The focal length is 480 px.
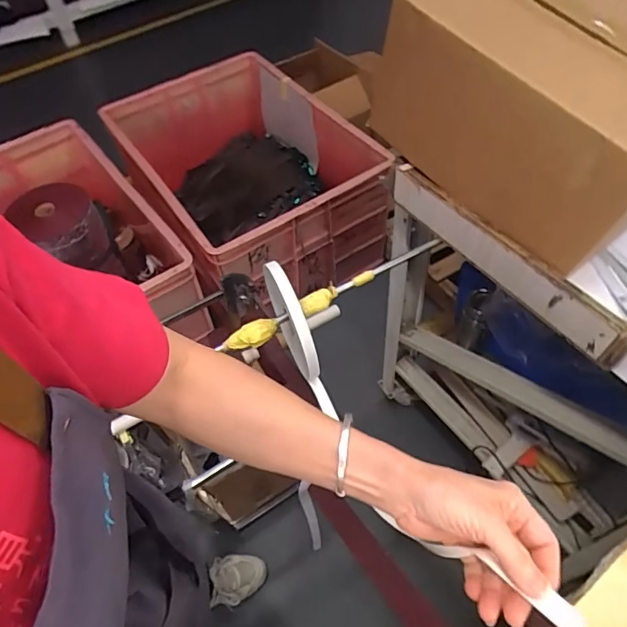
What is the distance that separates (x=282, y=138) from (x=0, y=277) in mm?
1756

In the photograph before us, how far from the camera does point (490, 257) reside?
632 mm

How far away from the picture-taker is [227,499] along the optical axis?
124.1cm

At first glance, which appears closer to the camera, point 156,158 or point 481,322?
point 481,322

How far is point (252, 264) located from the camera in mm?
1376

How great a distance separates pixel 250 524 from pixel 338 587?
0.871ft

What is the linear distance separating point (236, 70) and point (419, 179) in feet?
4.41

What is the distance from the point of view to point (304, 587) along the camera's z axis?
1.16 meters

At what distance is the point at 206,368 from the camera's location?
36.8 cm

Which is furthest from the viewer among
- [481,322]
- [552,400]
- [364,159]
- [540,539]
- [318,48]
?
[318,48]

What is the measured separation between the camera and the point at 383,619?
107.7 centimetres

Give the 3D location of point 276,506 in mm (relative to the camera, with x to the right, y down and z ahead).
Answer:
(-96, 498, 1247)

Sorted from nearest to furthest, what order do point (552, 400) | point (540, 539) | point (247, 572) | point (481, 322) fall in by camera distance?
point (540, 539)
point (552, 400)
point (481, 322)
point (247, 572)

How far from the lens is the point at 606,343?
0.55 m

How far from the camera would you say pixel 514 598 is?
31.7 cm

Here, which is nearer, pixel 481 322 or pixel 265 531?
pixel 481 322

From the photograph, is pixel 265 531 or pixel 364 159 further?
pixel 364 159

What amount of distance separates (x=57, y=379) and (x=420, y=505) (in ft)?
0.79

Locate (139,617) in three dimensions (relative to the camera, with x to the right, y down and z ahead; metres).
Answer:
(-0.155, 0.270, 0.429)

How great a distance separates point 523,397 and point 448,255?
0.83 m

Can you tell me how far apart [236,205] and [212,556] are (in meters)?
1.17

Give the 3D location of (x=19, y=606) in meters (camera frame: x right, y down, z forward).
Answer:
(-0.150, 0.150, 0.246)

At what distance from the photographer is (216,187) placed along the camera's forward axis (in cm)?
181.0
